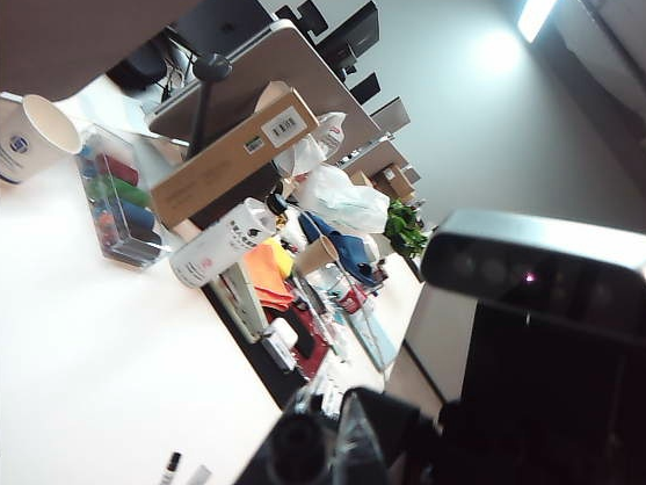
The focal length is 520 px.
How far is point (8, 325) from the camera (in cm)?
47.5
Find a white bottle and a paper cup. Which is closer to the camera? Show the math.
White bottle: at (210, 253), depth: about 76.6 cm
Paper cup: at (37, 136), depth: about 54.1 cm
Depths: 54.1 < 76.6
Answer: paper cup
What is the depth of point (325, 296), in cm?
130.3
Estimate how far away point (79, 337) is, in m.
0.54
